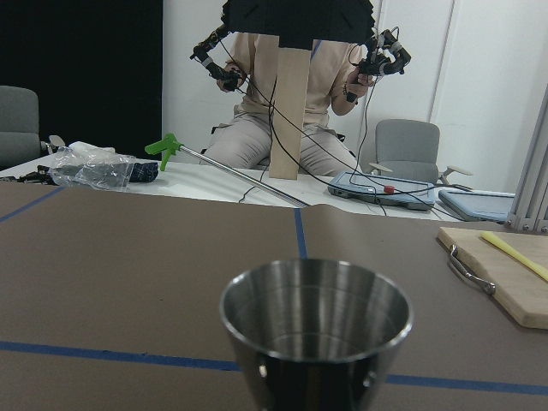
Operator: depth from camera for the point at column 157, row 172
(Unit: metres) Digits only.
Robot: 1.132
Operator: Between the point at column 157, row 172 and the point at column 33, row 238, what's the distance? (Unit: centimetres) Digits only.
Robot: 66.2
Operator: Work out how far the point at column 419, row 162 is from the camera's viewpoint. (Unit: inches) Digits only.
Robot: 97.2
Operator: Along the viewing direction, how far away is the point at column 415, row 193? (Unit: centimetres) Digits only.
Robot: 113.4
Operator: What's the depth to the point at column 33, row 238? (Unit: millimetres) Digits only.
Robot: 486
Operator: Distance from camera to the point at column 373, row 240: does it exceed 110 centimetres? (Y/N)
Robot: N
